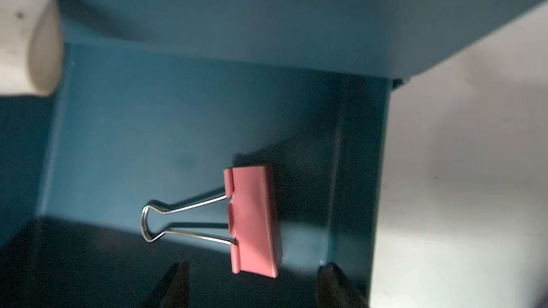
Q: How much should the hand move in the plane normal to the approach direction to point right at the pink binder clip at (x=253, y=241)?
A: The sideways and vertical offset from the gripper's axis to the pink binder clip at (x=253, y=241) is 0.001 metres right and 0.023 metres down.
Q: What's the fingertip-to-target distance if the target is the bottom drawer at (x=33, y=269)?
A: The distance from the fingertips to the bottom drawer at (x=33, y=269) is 0.153 metres.
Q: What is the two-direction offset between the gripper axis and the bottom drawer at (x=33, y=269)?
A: To line the gripper up with the bottom drawer at (x=33, y=269) in its own frame, it should move 0.134 metres left and 0.059 metres down.
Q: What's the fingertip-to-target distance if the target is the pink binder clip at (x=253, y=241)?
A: The distance from the fingertips to the pink binder clip at (x=253, y=241) is 0.041 metres.
